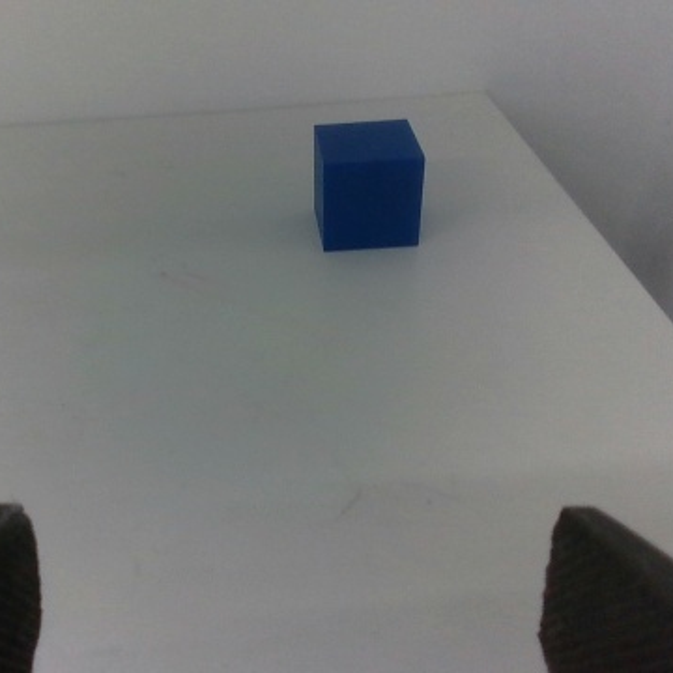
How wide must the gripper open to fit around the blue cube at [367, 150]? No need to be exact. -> Approx. 2 in.
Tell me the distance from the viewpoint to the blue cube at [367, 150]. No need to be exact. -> Approx. 17 in.
